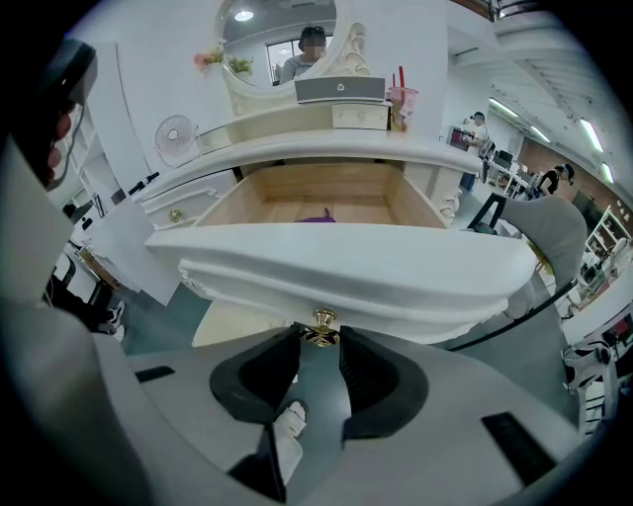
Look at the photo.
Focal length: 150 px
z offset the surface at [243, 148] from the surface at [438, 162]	4cm.
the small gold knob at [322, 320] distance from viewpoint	11cm.
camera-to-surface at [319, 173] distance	30cm.
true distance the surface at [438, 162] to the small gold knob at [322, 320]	30cm.
